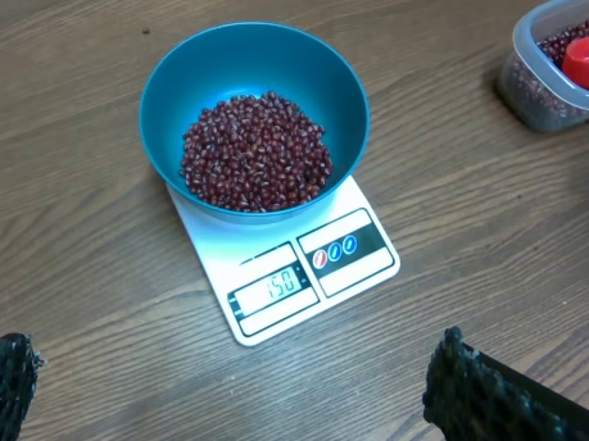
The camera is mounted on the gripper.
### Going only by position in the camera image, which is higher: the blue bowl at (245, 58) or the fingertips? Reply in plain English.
The blue bowl at (245, 58) is higher in the camera image.

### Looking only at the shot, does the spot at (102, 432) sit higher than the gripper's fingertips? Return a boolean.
False.

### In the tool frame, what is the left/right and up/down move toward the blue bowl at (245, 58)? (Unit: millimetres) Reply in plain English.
In the end effector's frame, pointing the fingers straight at the blue bowl at (245, 58) calls for a shift of 6 mm to the right and 33 mm up.

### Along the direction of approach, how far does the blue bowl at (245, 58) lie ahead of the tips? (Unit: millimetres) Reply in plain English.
Along where the gripper points, the separation between its tips and the blue bowl is 308 mm.

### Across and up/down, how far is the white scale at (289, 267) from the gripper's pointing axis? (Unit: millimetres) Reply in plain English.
Aligning the claw with the white scale at (289, 267) in the gripper frame takes 42 mm to the right and 121 mm down.

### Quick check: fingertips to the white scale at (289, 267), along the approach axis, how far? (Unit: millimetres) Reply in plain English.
Along the gripper's pointing direction, the white scale lies ahead of the fingertips by 218 mm.

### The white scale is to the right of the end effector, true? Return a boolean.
True

